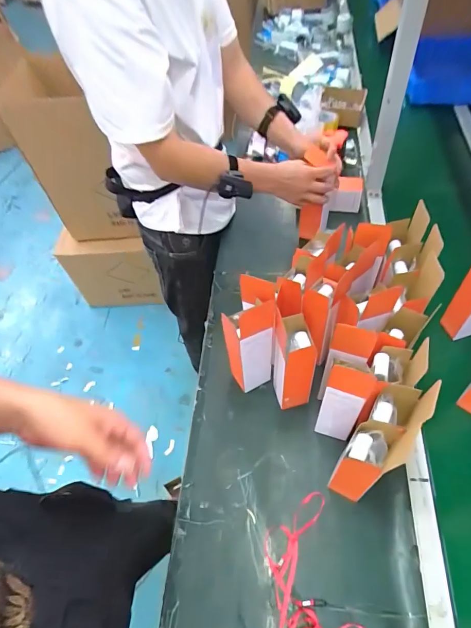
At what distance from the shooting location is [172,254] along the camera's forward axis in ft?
3.28

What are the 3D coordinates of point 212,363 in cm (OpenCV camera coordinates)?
(-4.8, 11.6, 78.9)

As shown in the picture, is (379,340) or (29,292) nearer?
(379,340)

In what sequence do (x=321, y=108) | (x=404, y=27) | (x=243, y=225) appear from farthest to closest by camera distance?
1. (x=321, y=108)
2. (x=243, y=225)
3. (x=404, y=27)

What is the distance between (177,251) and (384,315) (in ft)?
1.92

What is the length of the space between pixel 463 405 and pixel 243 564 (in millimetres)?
503

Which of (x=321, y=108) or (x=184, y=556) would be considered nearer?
(x=184, y=556)

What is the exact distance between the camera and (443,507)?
65.0cm

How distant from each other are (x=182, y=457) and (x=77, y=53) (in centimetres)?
123.6

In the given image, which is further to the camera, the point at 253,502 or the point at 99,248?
the point at 99,248

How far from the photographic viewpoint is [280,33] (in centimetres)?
169.6

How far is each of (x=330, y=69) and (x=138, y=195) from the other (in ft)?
2.97

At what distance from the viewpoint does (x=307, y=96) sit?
121.4cm

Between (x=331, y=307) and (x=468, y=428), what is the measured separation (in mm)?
464

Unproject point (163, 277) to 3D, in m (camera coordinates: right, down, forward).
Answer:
(-0.193, -0.085, 1.056)

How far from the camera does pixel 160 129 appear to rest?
0.71 meters

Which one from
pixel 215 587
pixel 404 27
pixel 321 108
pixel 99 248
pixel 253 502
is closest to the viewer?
pixel 215 587

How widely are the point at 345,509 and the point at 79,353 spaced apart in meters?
1.64

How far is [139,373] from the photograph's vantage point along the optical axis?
177.0 centimetres

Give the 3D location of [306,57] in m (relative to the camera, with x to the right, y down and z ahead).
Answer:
(0.258, -0.866, 1.472)

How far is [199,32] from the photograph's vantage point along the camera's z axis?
78.1 cm

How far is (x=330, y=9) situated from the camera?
159.6cm

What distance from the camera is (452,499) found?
656 mm
